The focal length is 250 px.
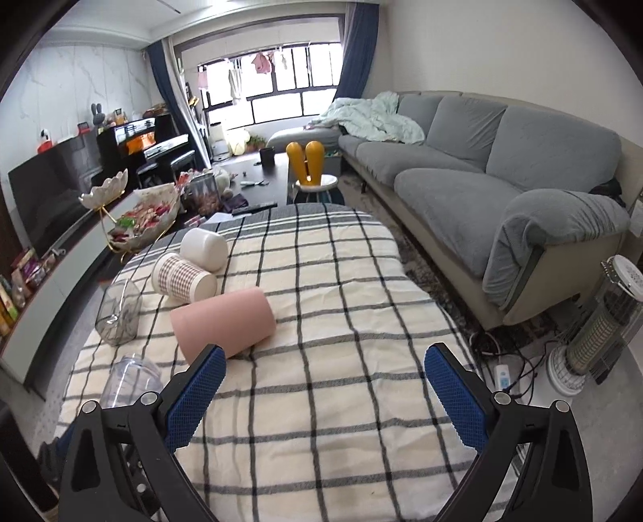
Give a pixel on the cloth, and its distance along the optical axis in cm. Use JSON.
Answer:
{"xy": [341, 321], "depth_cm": 29.0}

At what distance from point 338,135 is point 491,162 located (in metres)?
1.532

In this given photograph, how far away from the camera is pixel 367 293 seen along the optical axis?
1.053ft

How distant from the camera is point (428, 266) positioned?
3.645 feet

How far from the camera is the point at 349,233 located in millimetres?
438

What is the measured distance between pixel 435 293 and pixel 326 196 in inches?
33.19

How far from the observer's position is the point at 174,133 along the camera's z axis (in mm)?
2541

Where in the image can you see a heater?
(594, 321)

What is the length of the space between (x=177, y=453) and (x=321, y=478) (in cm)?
14.3

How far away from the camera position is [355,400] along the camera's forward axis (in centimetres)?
21.2

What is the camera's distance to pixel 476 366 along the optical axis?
21.9cm

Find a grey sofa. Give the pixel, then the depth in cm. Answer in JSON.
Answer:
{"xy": [502, 188], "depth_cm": 83.6}

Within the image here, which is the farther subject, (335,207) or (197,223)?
(197,223)

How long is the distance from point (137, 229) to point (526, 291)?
107.4 centimetres

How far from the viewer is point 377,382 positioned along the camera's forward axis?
22.4cm

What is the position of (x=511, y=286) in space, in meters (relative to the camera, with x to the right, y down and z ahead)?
(0.446, 0.024, 0.468)

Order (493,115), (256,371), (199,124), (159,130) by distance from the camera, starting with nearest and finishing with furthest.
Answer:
(256,371) → (493,115) → (159,130) → (199,124)

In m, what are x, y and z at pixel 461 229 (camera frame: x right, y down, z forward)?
(0.402, -0.139, 0.643)

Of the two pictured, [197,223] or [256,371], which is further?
[197,223]

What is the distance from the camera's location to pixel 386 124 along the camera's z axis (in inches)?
66.25
